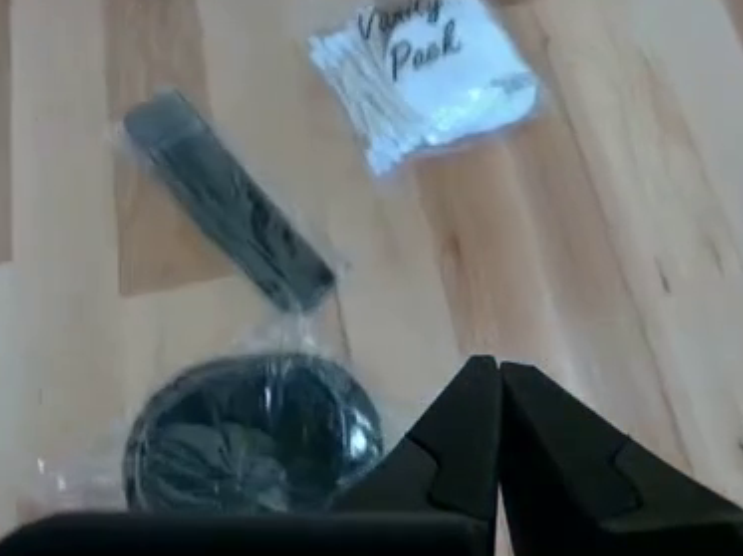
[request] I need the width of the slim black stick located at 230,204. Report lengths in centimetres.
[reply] 3.1
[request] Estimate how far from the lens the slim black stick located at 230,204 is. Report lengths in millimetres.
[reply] 283
